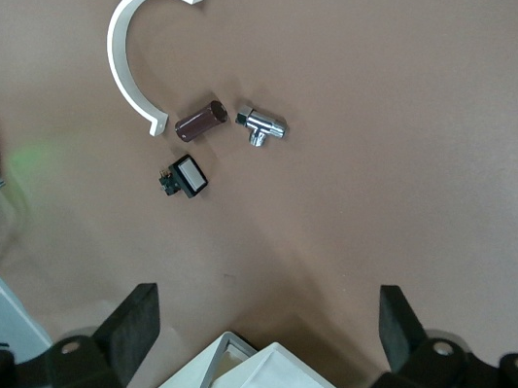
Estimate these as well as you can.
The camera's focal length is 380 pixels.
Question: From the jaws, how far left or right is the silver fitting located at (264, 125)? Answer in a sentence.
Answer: The horizontal offset in the image from the tool tip to the silver fitting located at (264, 125) is 2.2 centimeters to the left.

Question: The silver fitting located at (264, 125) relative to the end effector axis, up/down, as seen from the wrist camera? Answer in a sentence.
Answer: To line the gripper up with the silver fitting located at (264, 125) in its own frame, it must move 8.2 centimeters up.

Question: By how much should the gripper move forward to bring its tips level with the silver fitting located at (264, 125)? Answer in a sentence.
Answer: Counting only the direction the gripper points, the silver fitting located at (264, 125) is ahead of the jaw tips by 27.9 centimeters.

